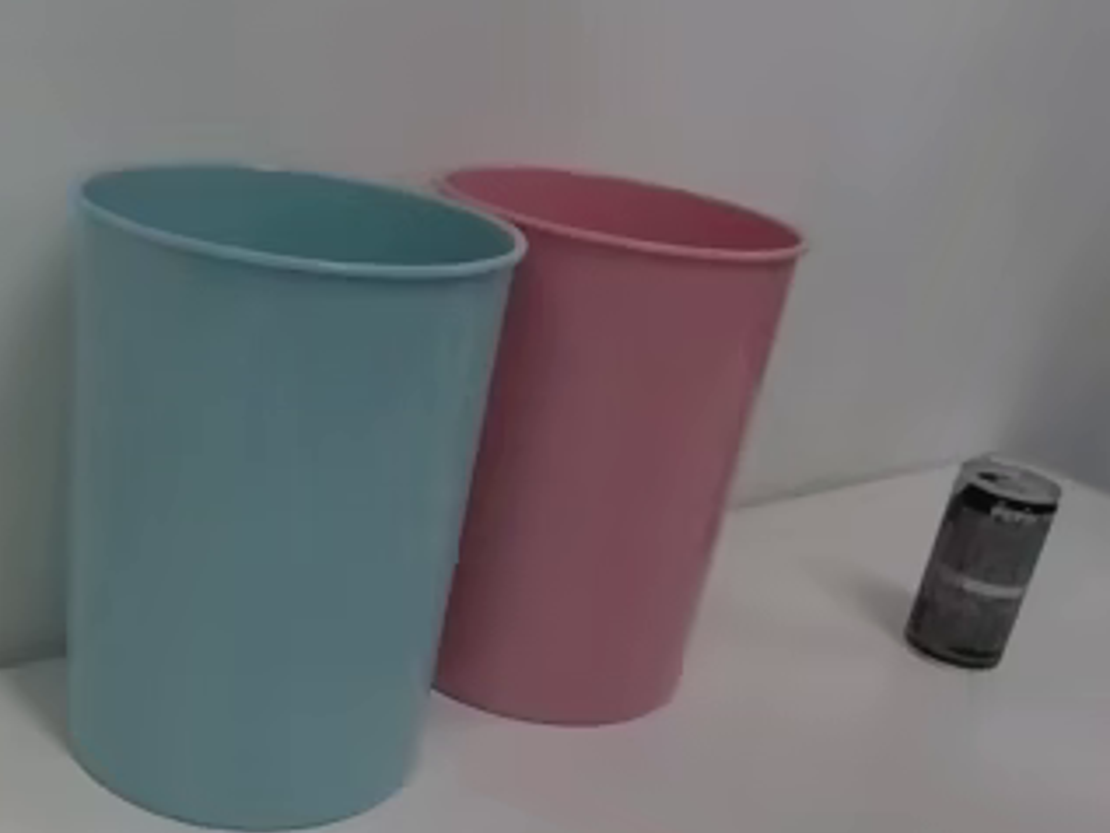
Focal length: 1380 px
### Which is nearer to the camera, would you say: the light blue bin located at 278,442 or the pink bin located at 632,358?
light blue bin

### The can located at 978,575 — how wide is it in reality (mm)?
48

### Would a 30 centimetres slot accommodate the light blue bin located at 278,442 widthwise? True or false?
True.

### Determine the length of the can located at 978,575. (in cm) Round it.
11

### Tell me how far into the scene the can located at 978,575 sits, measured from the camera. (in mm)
699

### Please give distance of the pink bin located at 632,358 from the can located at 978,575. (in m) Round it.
0.27

